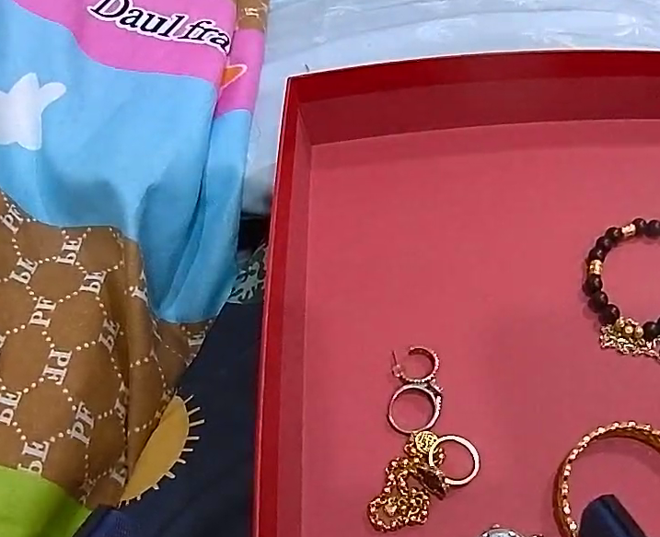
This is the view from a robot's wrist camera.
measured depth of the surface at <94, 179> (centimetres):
28
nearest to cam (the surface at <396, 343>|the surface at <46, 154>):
surface at <396, 343>
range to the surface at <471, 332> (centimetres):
23
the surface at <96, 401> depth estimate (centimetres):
24
